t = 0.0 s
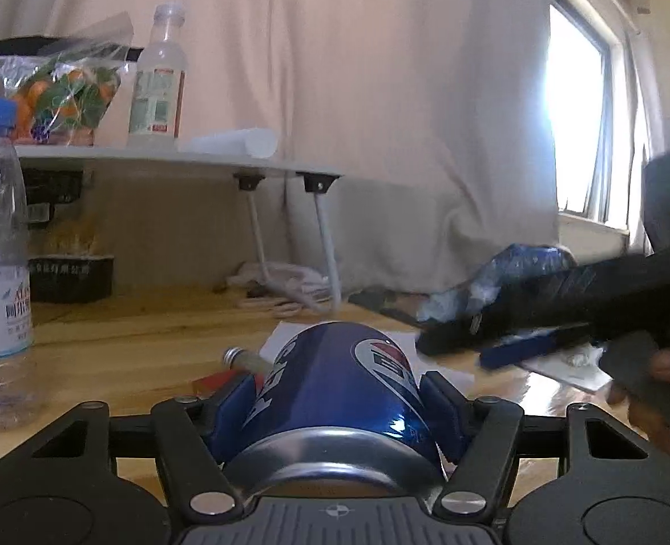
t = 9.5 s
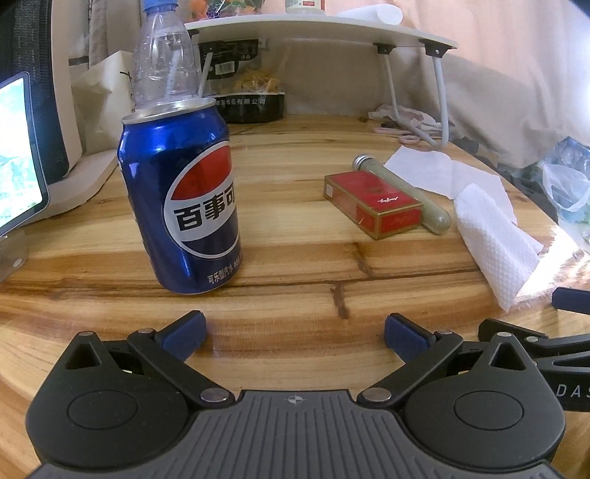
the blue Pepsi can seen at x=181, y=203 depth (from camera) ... 12.5 centimetres
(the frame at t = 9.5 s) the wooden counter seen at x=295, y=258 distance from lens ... 19.9 centimetres
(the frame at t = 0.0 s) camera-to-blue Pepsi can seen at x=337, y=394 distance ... 10.3 centimetres
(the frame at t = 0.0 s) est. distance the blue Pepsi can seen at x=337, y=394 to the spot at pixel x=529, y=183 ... 122.1 centimetres
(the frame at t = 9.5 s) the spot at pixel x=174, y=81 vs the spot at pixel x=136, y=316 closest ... the spot at pixel x=136, y=316
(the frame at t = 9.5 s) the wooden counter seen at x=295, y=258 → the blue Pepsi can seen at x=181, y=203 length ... 9.7 centimetres
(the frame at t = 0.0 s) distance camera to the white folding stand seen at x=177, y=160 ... 39.5 centimetres
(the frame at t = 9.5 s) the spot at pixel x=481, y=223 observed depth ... 18.7 centimetres
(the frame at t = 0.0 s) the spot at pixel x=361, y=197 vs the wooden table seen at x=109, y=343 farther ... the spot at pixel x=361, y=197
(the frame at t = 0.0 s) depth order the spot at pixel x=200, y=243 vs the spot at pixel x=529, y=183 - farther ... the spot at pixel x=529, y=183
